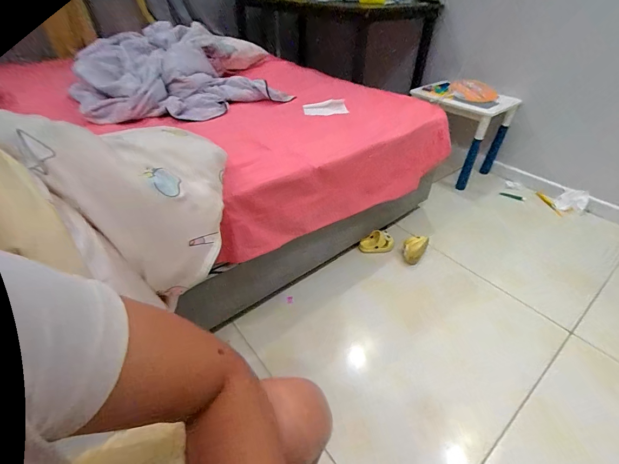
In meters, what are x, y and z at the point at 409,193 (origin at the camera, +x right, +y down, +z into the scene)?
(0.367, -0.140, 1.176)

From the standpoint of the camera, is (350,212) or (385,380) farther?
(350,212)

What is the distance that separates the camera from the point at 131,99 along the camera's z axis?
95.1cm

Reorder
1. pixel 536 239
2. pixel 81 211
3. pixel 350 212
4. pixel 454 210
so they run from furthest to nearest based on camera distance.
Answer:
pixel 454 210 > pixel 536 239 > pixel 350 212 > pixel 81 211

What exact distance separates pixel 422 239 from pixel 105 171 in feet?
3.359

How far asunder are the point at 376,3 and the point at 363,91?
0.556m

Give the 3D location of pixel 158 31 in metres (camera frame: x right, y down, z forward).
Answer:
(-0.557, -0.742, 1.182)

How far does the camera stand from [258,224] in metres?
0.812

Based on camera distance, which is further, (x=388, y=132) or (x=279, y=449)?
(x=388, y=132)

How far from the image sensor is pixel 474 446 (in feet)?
2.454

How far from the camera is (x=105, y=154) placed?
546 mm

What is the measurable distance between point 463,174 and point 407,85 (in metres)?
0.890

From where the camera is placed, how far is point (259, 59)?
1.616 meters

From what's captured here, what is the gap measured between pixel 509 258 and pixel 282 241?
930mm

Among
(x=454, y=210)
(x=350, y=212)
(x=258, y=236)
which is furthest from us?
(x=454, y=210)

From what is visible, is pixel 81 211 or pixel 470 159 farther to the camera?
pixel 470 159

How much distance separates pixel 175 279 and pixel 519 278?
46.57 inches

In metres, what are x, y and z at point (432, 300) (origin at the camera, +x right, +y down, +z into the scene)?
(0.415, 0.233, 1.077)

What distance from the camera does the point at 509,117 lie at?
5.098 feet

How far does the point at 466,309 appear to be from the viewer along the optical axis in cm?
104.9

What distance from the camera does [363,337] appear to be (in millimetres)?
955

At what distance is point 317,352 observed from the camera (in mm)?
914

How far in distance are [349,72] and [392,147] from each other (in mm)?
1300
